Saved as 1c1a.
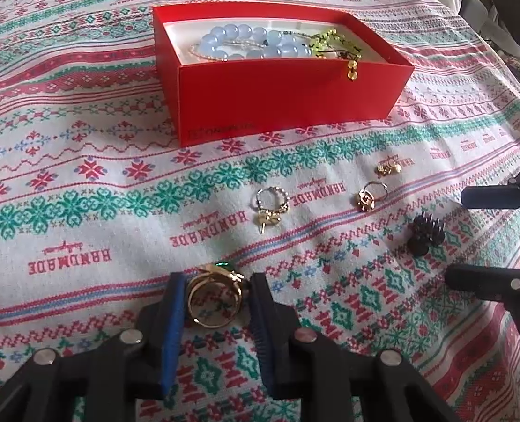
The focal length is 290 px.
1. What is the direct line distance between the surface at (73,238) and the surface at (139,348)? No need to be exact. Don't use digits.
Seven centimetres.
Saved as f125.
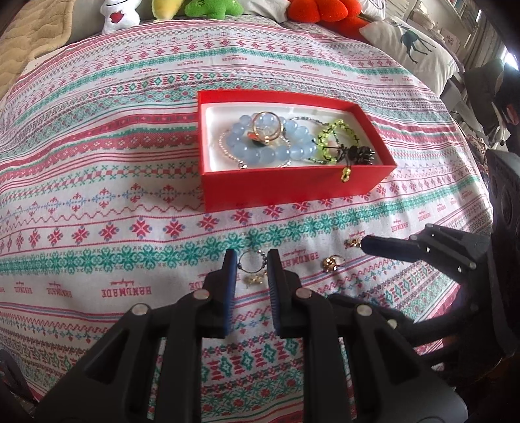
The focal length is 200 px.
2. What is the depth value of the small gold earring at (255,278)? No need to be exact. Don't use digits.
Fifteen centimetres.
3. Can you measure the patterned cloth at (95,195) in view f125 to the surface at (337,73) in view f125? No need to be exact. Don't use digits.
Forty-five centimetres.
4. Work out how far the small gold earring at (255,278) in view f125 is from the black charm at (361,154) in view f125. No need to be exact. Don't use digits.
Fifteen centimetres.
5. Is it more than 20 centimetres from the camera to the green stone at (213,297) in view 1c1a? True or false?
False.
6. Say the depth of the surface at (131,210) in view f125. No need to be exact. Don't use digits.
Fourteen centimetres.
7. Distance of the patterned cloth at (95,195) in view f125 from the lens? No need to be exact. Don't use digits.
Thirteen centimetres.
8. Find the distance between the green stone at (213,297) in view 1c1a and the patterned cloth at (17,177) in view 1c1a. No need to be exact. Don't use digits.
Twelve centimetres.
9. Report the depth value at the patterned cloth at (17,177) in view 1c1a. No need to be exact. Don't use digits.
Eleven centimetres.
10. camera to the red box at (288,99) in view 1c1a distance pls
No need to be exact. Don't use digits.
Seventeen centimetres.
